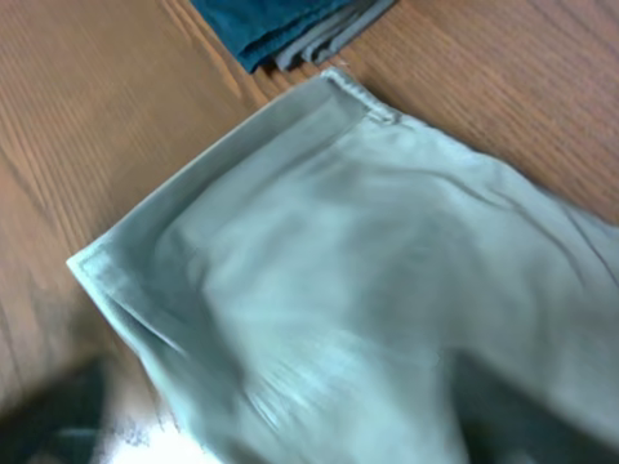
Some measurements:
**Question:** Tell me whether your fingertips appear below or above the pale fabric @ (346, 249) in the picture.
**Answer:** In the picture, the fingertips are below the pale fabric @ (346, 249).

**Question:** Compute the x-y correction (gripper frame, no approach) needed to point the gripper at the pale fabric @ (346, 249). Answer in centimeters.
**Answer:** Shift 4.4 centimeters right and 5.1 centimeters down.

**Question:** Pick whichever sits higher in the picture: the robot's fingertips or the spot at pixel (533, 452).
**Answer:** In the picture, the robot's fingertips appear higher than the spot at pixel (533, 452).

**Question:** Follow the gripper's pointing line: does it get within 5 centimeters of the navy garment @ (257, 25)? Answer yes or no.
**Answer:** no

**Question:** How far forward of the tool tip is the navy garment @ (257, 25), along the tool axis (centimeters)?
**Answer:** Estimated 26.7 centimeters.

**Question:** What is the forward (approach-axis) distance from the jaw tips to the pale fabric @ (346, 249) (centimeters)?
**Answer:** 16.6 centimeters forward.

